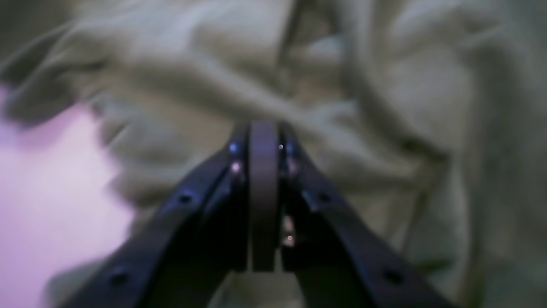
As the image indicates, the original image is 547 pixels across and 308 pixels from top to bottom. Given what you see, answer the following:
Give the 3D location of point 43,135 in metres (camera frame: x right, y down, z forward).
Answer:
(-0.144, -0.012, 0.214)

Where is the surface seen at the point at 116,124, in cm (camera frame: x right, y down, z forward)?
(-8.5, -1.6, 18.8)

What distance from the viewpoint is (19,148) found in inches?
8.57

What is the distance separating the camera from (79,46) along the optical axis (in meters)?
0.201

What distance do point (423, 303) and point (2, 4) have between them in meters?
0.286

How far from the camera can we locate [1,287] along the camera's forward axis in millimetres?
198

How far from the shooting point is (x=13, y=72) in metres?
0.224

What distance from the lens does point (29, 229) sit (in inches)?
7.94

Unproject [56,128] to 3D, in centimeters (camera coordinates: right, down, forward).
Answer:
(-13.4, -1.6, 21.2)

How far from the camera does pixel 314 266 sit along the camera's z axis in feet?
0.279

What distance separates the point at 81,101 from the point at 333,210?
183 millimetres

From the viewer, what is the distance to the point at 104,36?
198 millimetres

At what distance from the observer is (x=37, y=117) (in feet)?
0.714

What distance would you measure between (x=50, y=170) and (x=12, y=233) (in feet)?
0.146

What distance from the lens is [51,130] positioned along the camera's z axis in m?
0.213
